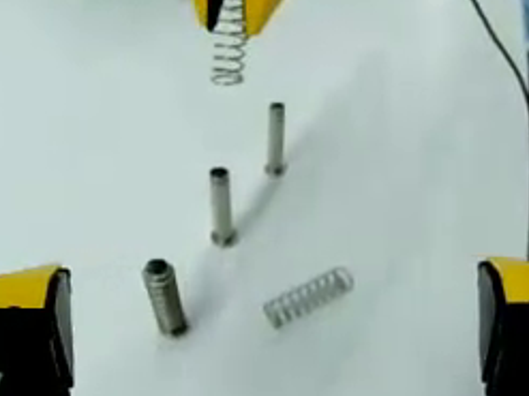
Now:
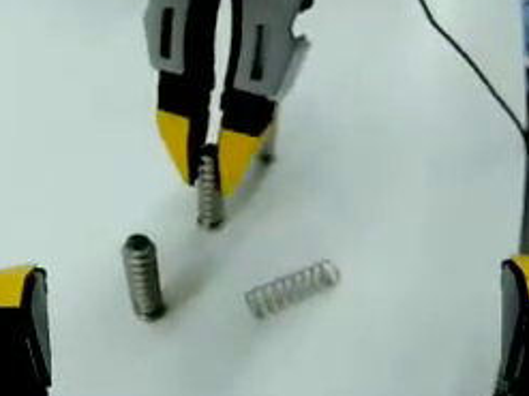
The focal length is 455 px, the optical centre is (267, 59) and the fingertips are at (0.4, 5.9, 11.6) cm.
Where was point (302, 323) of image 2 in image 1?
[318, 330]
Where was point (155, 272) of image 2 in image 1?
[175, 292]
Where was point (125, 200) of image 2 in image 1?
[142, 226]
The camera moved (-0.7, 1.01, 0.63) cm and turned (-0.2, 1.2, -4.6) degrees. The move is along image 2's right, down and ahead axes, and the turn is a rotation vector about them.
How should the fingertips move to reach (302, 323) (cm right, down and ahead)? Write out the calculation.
In image 1: (318, 330)
Lens distortion: too large to triangulate
Depth by eye ≈ 21.5 cm
Right of the camera ≈ 1.9 cm
Down from the camera ≈ 14.2 cm
From the fingertips = (right, down, depth) − fingertips = (1.9, 14.2, 21.5) − (0.4, 5.9, 11.6) = (1.5, 8.3, 9.9) cm
Between the fingers? no
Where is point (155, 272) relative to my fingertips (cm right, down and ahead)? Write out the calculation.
In image 1: (175, 292)
Lens distortion: too large to triangulate
Depth by eye ≈ 19.2 cm
Right of the camera ≈ -5.2 cm
Down from the camera ≈ 10.0 cm
From the fingertips = (right, down, depth) − fingertips = (-5.2, 10.0, 19.2) − (0.4, 5.9, 11.6) = (-5.6, 4.1, 7.6) cm
Between the fingers? no
